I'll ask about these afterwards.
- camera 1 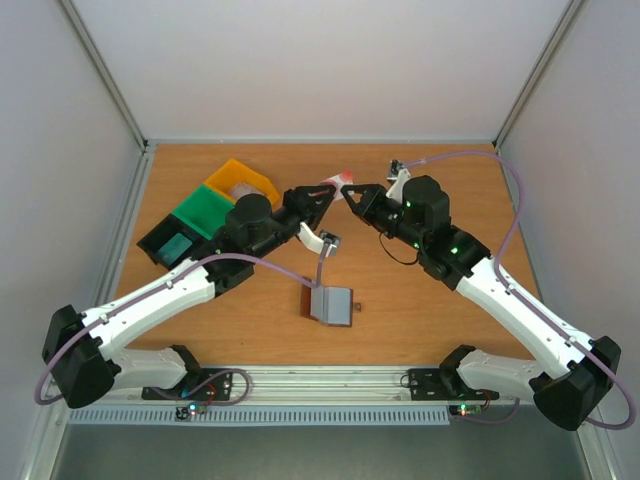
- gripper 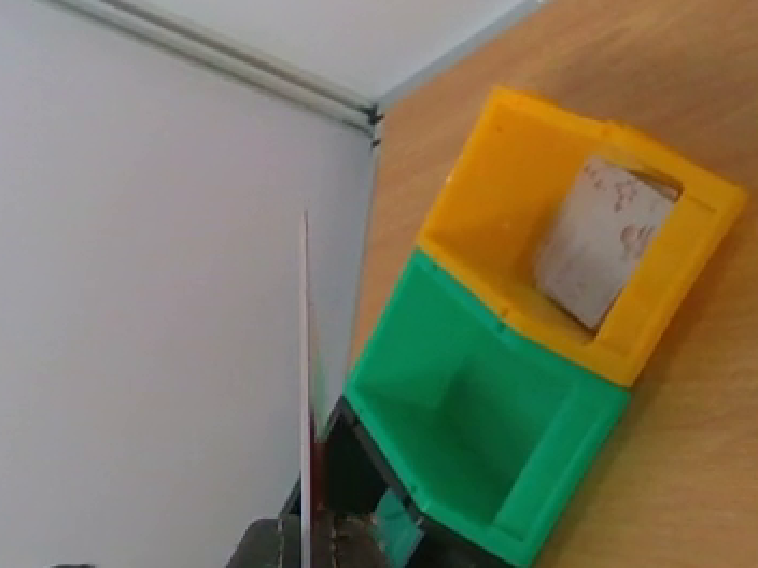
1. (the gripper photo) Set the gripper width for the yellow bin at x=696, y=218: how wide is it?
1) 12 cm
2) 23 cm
1
